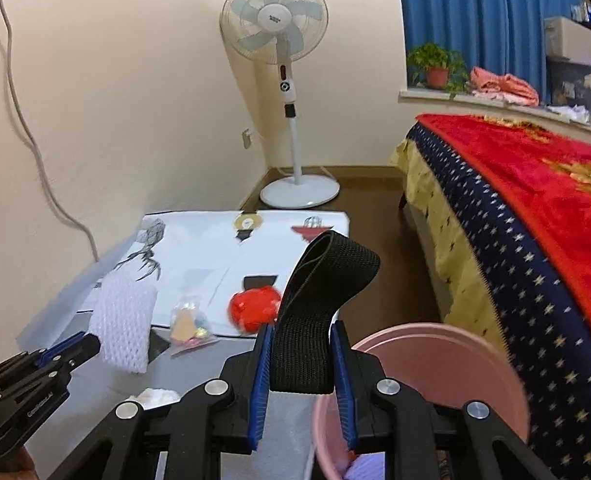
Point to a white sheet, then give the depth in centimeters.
123,326, 23 centimeters
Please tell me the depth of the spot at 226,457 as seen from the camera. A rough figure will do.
Around 23 centimeters.
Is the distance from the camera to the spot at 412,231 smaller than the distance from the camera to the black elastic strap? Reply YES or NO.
NO
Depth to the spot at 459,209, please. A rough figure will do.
Depth: 49 centimeters.
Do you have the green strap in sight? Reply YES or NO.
NO
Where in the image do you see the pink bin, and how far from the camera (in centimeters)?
427,358, 35 centimeters
